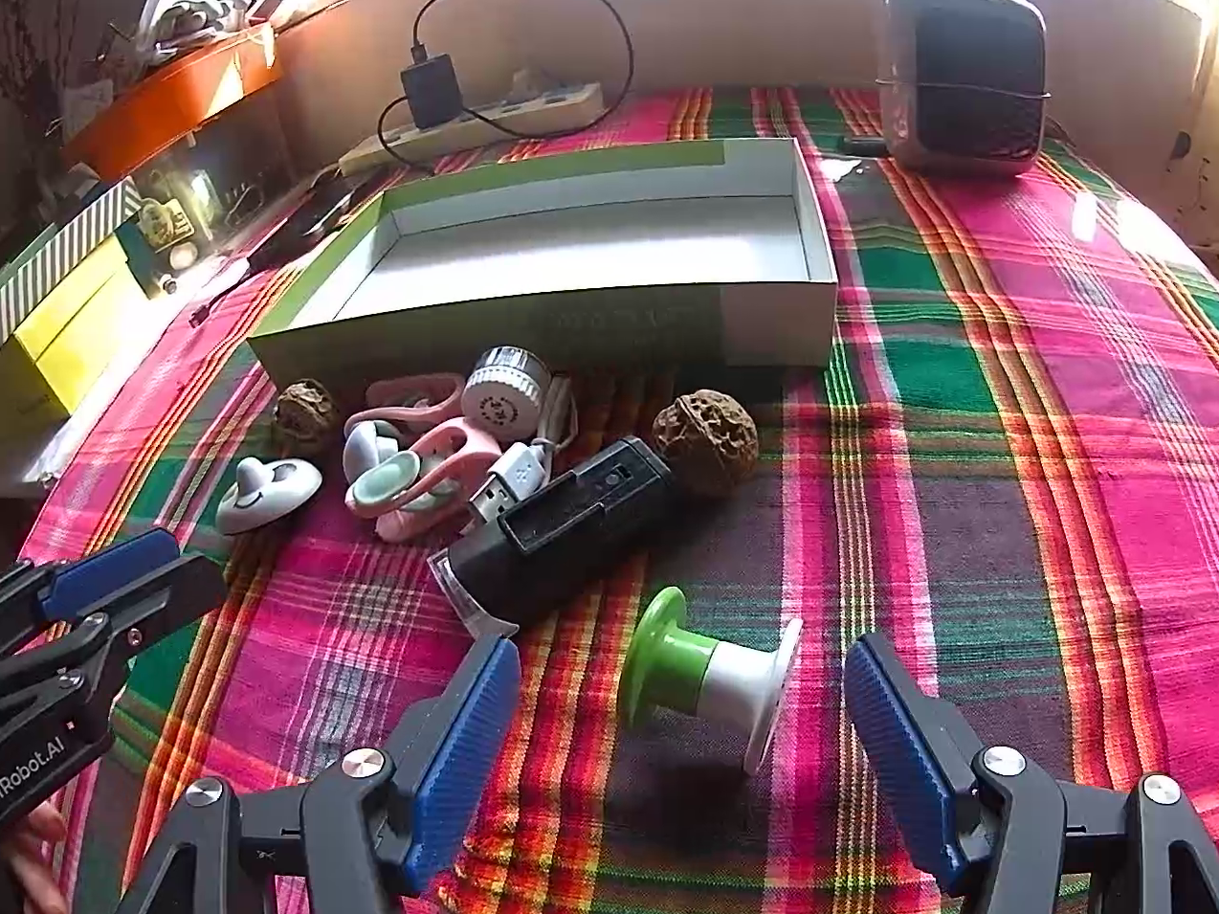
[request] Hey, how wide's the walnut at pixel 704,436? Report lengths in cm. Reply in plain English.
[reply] The physical width of the walnut at pixel 704,436 comes out to 2.5 centimeters.
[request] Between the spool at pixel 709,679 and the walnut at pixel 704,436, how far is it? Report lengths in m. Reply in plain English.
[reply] The estimated distance from the spool at pixel 709,679 to the walnut at pixel 704,436 is 0.066 meters.
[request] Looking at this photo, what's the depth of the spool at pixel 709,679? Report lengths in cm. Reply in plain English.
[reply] From the viewpoint of this photo, the spool at pixel 709,679 is 11.1 centimeters away.
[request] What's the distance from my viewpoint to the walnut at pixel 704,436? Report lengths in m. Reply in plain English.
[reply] The distance from the camera to the walnut at pixel 704,436 is 0.154 meters.
